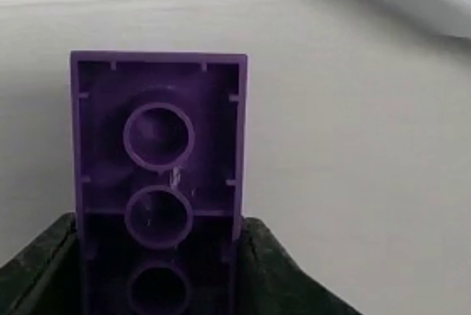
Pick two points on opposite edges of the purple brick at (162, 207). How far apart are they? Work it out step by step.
Real size ~ 3.2 cm
Edges: (77, 205), (239, 209)
Size in pixels = sqrt((239 - 77)**2 + (209 - 205)**2) = 162 px
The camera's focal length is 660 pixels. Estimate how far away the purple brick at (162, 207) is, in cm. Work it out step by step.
Distance from the camera = focal length * real size / size in pixels = 660 * 3.2 / 162 = 13.0 cm
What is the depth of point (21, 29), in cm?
19.3
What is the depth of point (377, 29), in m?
0.21
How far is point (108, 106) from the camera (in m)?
0.13
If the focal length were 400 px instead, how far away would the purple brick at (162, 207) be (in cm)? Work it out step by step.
Distance from the camera = focal length * real size / size in pixels = 400 * 3.2 / 162 = 7.9 cm
